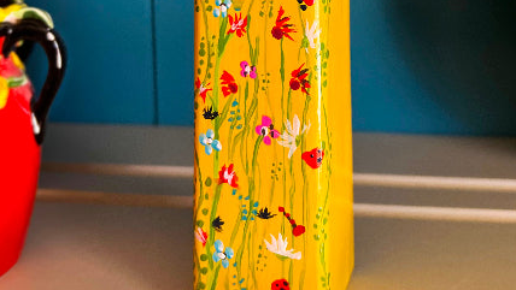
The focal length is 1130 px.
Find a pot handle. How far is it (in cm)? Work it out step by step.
Pixel: (52, 61)
Edge pixels: (33, 18), (41, 142)
Span in pixels = sqrt((41 - 33)**2 + (142 - 18)**2) = 124 px
Real span ~ 5.8 cm
Distance from the camera = focal length * real span / span in pixels = 1130 * 5.8 / 124 = 52.9 cm
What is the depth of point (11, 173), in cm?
50.5
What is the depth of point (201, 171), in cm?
48.0
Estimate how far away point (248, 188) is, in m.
0.473
